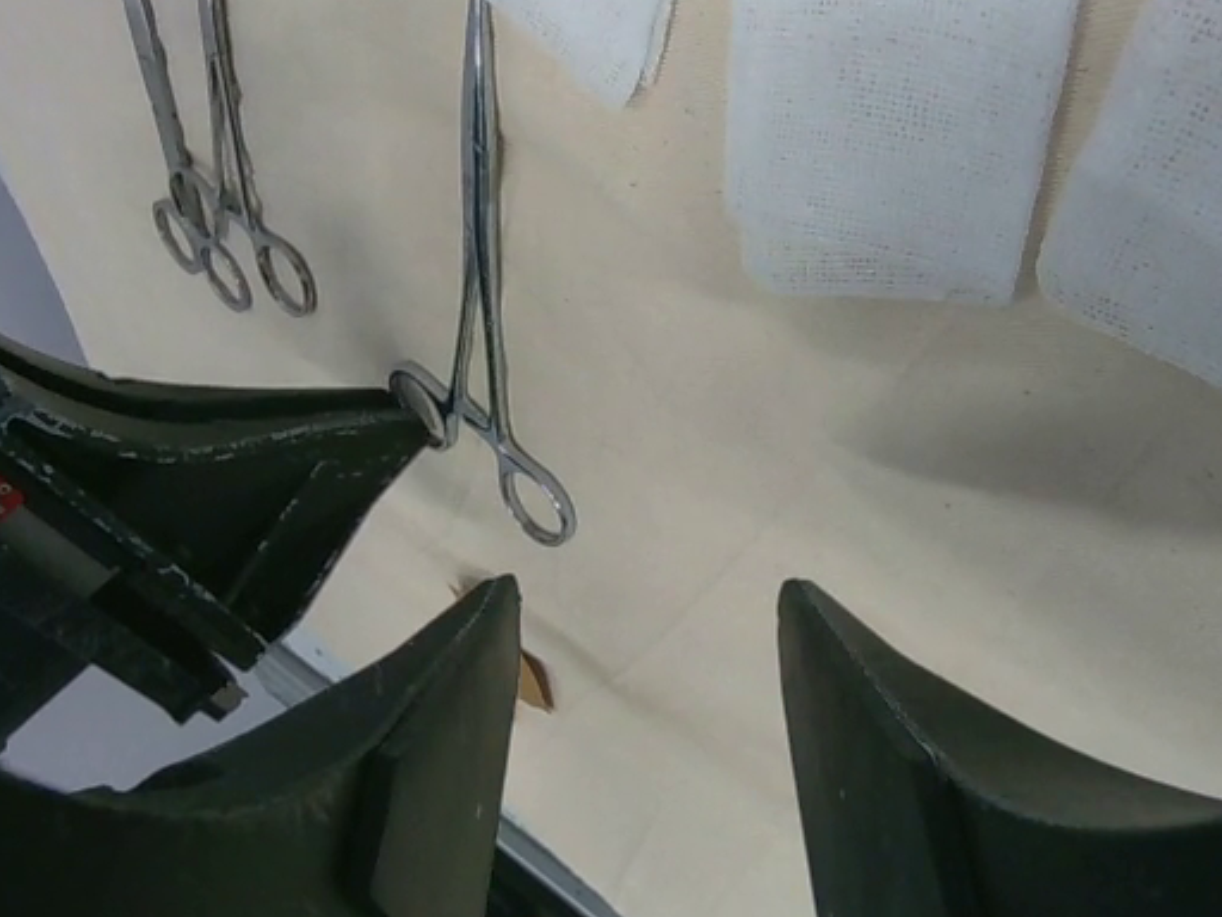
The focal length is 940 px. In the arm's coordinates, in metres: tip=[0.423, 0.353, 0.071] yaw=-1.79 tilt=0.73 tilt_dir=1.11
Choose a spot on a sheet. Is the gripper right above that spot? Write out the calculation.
Sheet: pixel (1048, 512)
Where the gripper would land: (824, 443)
Offset right in the image ≈ 0.042 m
Offset up in the image ≈ 0.007 m (as if seen from straight overhead; perspective puts the point's pixel below the landing spot)
Image right, in the arm's axes = (cos(yaw), sin(yaw)) = (cos(-1.79), sin(-1.79)) = (-0.217, -0.976)
Image up, in the arm's axes = (-sin(yaw), cos(yaw)) = (0.976, -0.217)
Move = offset right · image right + offset up · image up = 0.042 · (-0.217, -0.976) + 0.007 · (0.976, -0.217) = (-0.002, -0.043) m
Target = tip + move = (0.423, 0.353) + (-0.002, -0.043) = (0.421, 0.310) m
Length of the move = √((-0.002)² + (-0.043)²) = 0.043 m
Lined up (within 0.02 m)? 0.043 ≥ 0.02, so no
